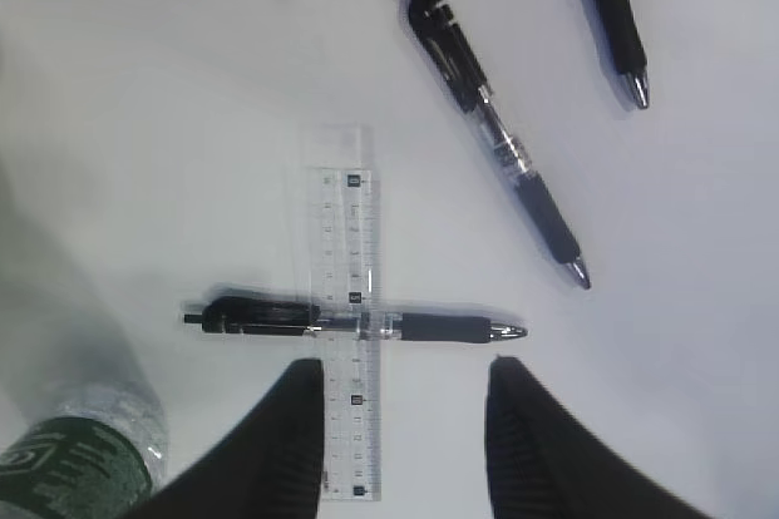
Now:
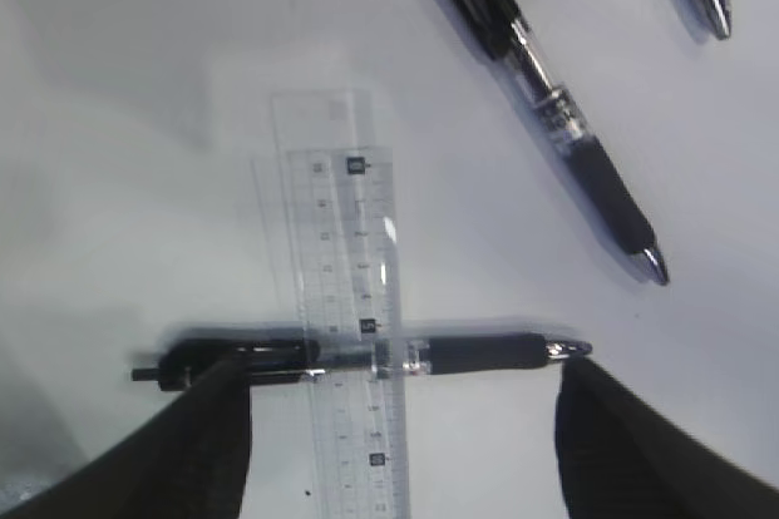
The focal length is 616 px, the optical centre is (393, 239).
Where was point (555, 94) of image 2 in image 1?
[508, 140]
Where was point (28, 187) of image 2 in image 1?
[121, 175]
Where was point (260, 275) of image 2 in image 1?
[280, 253]
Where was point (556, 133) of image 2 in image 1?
[508, 168]
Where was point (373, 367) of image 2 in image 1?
[357, 329]
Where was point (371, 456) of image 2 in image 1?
[353, 397]
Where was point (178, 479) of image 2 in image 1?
on the gripper
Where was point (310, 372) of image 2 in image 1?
[311, 329]
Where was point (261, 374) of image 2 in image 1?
[274, 326]
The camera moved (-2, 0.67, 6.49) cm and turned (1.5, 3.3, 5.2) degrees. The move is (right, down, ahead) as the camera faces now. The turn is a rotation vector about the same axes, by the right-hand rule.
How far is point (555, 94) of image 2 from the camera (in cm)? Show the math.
In image 1: (508, 140)
Lens distortion: small
Without the rotation = (508, 140) rotated by (-1.5, -3.3, -5.2) degrees = (463, 149)
Disparity in x = 463 - 555 = -92 px
Pixels from centre = 463 - 393 = 70 px
Depth = (focal length · move right - pixels from centre · move ahead) / disparity = (616 · (-2) - 70 · 6.49) / (-92) = (-1232 - 454.3) / (-92) = -1686.3 / (-92) = 18.3 cm
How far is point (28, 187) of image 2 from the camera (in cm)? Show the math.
In image 1: (121, 175)
Lens distortion: small
Without the rotation = (121, 175) rotated by (-1.5, -3.3, -5.2) degrees = (74, 217)
Disparity in x = 74 - 28 = 46 px
Pixels from centre = 74 - 393 = -319 px
Depth = (focal length · move right - pixels from centre · move ahead) / disparity = (616 · (-2) - (-319) · 6.49) / 46 = (-1232 - (-2070.31)) / 46 = 838.31 / 46 = 18.2 cm
